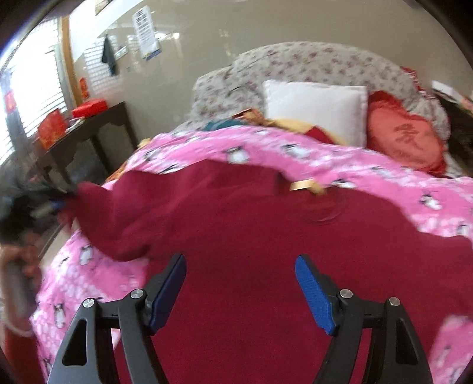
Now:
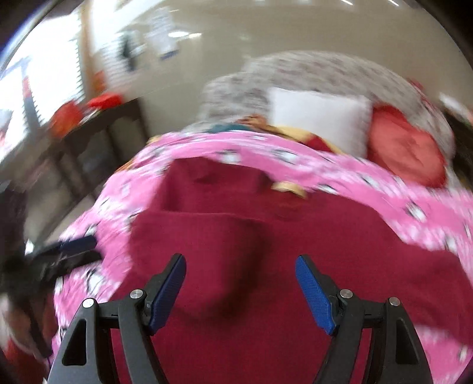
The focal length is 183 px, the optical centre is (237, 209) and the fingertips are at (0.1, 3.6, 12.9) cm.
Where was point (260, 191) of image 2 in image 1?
[275, 190]
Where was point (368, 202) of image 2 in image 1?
[387, 196]
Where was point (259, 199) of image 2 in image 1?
[273, 199]
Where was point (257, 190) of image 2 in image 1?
[271, 190]
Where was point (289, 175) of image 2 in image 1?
[302, 171]
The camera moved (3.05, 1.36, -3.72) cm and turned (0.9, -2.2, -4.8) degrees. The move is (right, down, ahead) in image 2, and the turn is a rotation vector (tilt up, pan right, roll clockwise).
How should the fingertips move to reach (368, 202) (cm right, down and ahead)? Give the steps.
In image 1: (387, 196)
Lens distortion: too large to triangulate
Estimated depth: about 25.0 cm
Right of the camera: about 22.1 cm
Down from the camera: about -1.1 cm
From the fingertips = (right, down, depth) - fingertips = (22.1, -1.1, 25.0) - (0.1, 3.6, 12.9) = (22.0, -4.7, 12.1) cm
Between the fingers? no
